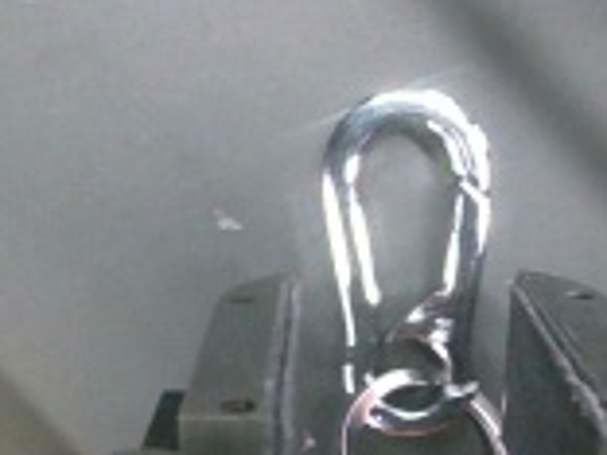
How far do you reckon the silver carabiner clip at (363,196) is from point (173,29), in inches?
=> 1.4
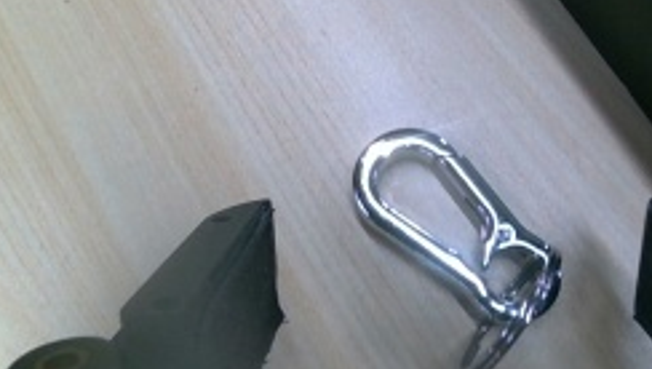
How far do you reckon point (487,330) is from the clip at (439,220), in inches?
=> 1.0
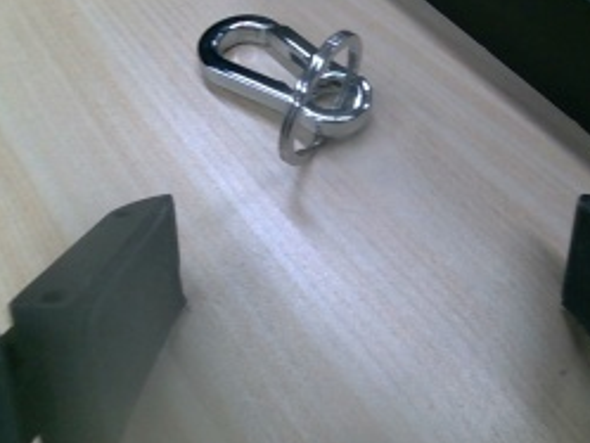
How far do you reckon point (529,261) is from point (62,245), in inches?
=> 3.8
